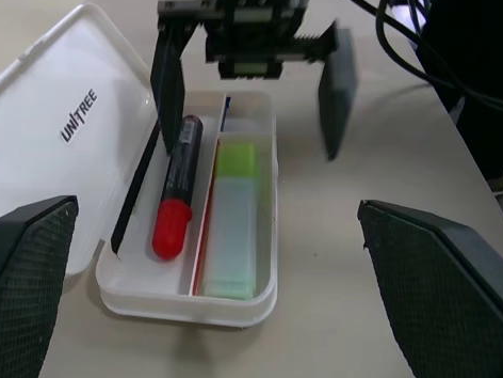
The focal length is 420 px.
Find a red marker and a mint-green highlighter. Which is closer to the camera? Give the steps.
Red marker: pixel (174, 215), depth: about 22.2 cm
Mint-green highlighter: pixel (228, 278), depth: about 19.6 cm
Compare the depths: 19.6 < 22.2
Closer: mint-green highlighter
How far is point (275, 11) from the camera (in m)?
0.210
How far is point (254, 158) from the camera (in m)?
0.258
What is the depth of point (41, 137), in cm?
20.4
